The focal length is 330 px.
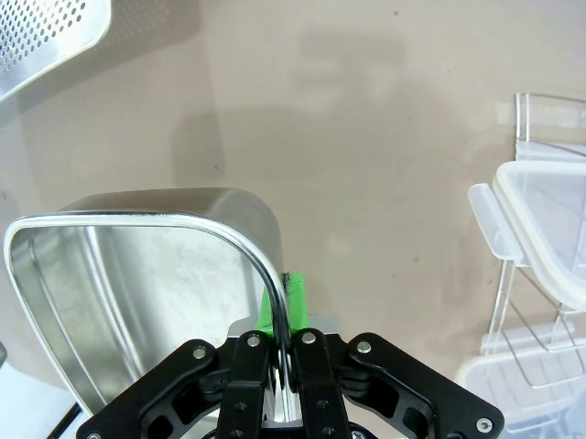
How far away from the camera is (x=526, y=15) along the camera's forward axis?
0.198 meters

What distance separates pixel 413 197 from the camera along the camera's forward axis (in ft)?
0.853

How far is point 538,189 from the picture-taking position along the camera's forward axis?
0.787ft

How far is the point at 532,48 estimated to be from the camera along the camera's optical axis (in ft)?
0.677

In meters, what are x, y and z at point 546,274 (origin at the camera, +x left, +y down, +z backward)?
(-0.121, 0.024, -0.128)

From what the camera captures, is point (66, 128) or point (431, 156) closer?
point (431, 156)

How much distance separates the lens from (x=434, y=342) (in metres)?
0.296

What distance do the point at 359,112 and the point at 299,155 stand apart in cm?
5.8

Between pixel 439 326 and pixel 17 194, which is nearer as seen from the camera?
pixel 439 326

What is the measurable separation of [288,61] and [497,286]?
0.273 m

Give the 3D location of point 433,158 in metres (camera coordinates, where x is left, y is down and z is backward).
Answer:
(-0.110, -0.054, -0.249)

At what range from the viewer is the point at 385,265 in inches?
11.02

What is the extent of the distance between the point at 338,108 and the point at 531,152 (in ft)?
0.570

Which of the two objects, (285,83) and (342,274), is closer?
(285,83)

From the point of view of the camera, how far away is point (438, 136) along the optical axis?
243mm

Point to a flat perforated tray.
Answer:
(46, 37)

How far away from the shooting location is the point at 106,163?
0.290 meters

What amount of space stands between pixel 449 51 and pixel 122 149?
0.302m
